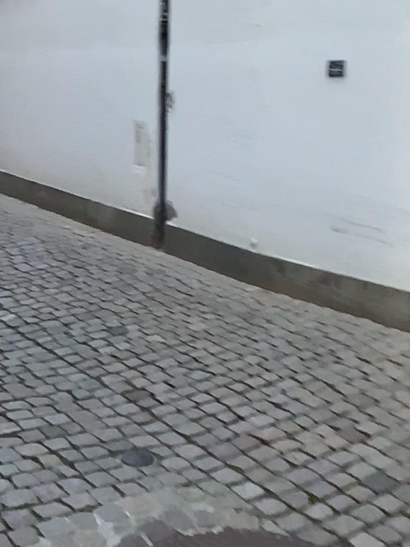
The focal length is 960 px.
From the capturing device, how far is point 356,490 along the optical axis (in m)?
3.15

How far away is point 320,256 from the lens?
496 cm

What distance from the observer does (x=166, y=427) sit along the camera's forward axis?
3549 mm

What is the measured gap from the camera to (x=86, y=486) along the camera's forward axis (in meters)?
3.06

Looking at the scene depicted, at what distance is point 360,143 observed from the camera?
4677mm

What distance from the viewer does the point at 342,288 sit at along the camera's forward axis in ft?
16.0

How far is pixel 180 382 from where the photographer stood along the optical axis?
3963 mm

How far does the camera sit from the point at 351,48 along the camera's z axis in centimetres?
464
